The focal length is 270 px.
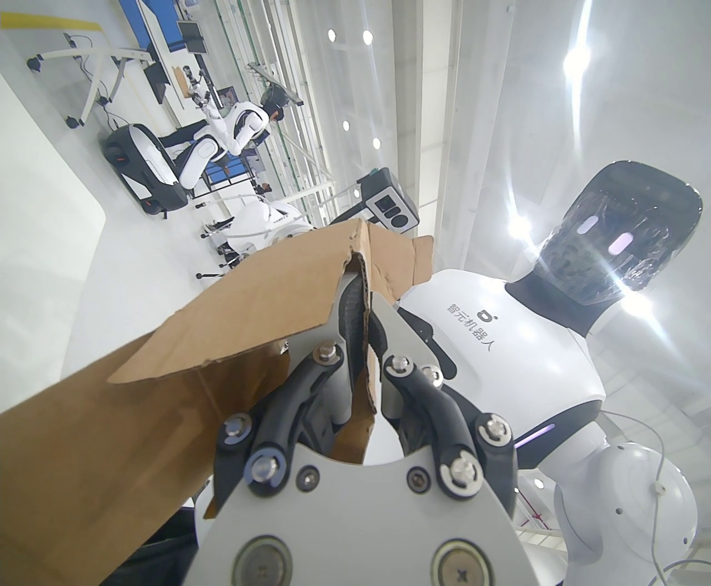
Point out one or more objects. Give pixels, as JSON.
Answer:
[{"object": "carton", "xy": [249, 311]}]

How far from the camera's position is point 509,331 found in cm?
32.0

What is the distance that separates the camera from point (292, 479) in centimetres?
5.9

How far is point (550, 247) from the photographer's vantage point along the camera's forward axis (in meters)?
0.413

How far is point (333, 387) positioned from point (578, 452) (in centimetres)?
36.4

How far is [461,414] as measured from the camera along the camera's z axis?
73 millimetres

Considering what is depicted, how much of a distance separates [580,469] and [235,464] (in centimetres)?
39.4

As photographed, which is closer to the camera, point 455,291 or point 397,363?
point 397,363

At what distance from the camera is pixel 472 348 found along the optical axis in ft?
1.043

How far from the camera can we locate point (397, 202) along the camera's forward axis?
262 mm

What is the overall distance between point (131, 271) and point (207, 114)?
1.331 meters

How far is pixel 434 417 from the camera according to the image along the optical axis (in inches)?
2.78

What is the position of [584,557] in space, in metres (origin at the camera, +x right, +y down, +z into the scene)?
(0.224, 0.268, 0.232)

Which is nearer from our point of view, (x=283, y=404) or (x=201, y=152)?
(x=283, y=404)

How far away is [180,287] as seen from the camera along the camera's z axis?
240.1 cm

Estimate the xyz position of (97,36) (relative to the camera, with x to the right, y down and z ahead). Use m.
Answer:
(-3.004, -2.902, 2.572)

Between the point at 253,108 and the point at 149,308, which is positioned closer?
the point at 149,308
